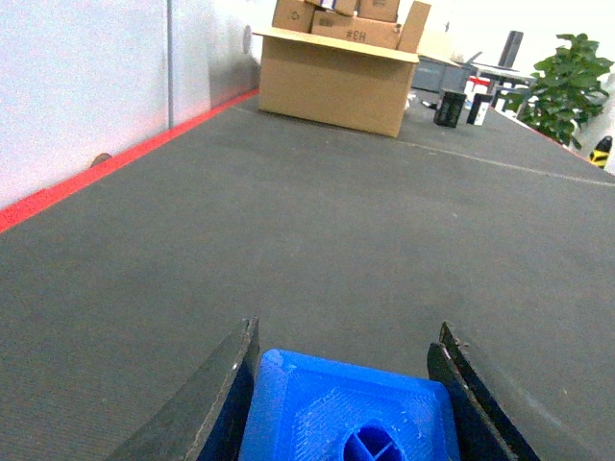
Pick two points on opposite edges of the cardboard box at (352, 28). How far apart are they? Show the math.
True size ≈ 26.0 cm
Opposite edges: (314, 22), (399, 37)
Apparent size = √((399 - 314)² + (37 - 22)²) = 86 px
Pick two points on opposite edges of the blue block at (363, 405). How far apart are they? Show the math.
True size ≈ 4.0 cm
Opposite edges: (251, 405), (450, 405)
Apparent size = 450 - 251 = 199 px
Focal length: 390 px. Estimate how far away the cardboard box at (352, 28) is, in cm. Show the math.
Depth = focal length · true size / apparent size = 390 · 26.0 / 86 = 117.9 cm
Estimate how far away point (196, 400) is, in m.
0.07
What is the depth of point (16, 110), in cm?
53.2
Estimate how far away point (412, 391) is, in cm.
7.8
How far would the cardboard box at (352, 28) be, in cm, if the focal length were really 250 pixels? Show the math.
Depth = focal length · true size / apparent size = 250 · 26.0 / 86 = 75.6 cm
